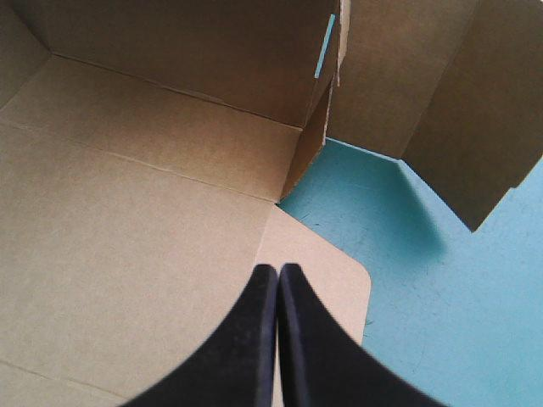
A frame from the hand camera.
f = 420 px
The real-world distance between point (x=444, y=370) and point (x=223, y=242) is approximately 19.9 centimetres.
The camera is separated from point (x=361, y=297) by 34.6 centimetres.
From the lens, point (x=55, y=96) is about 39.4 centimetres away.
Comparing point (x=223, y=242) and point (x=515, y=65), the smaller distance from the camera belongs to point (x=515, y=65).
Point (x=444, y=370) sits 32.7 centimetres from the camera.
